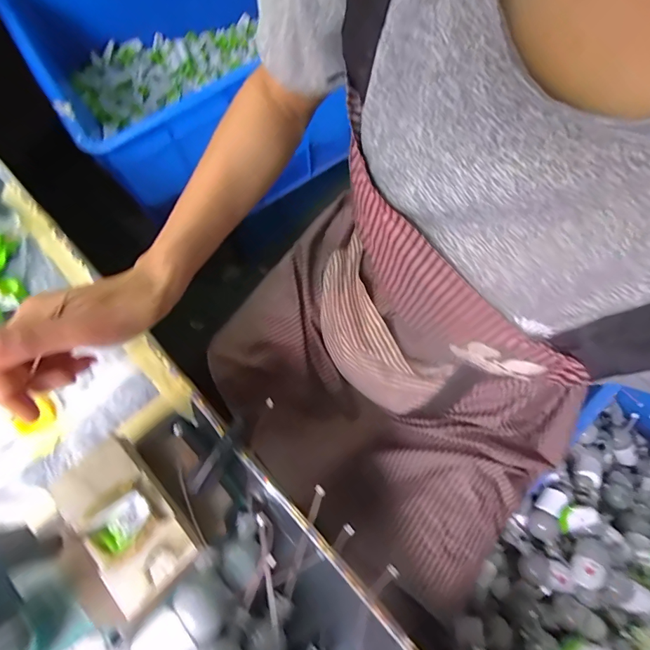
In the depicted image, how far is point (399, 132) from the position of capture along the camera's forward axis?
0.747 ft

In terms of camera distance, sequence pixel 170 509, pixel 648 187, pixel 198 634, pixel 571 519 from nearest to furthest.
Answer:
pixel 648 187 < pixel 198 634 < pixel 170 509 < pixel 571 519

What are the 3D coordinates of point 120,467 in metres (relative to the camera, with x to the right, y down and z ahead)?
(-0.154, 0.107, 0.305)

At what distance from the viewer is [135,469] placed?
1.006 feet

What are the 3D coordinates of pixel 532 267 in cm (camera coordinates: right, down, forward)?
(10.5, -2.9, 20.6)

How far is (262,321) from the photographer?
54.3cm

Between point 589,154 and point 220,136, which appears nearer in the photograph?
point 589,154

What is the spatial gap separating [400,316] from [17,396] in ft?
1.080

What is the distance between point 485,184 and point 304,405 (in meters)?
0.376

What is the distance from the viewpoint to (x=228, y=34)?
100.1cm

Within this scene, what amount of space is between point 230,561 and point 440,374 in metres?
0.264

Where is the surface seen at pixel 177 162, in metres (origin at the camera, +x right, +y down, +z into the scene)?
(-0.262, -0.289, 0.723)

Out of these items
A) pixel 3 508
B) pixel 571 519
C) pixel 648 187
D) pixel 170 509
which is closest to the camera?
pixel 648 187

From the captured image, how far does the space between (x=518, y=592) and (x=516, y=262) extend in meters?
0.468

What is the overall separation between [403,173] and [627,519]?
572 millimetres

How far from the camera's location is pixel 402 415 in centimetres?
50.1

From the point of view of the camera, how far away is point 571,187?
0.175 metres

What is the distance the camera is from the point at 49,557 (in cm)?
32.6

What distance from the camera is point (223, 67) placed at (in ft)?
3.308

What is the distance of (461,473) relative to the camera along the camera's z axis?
1.408 feet

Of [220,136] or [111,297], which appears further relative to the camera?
[220,136]

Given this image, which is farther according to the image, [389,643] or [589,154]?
[389,643]

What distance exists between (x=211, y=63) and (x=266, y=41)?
81.5 centimetres
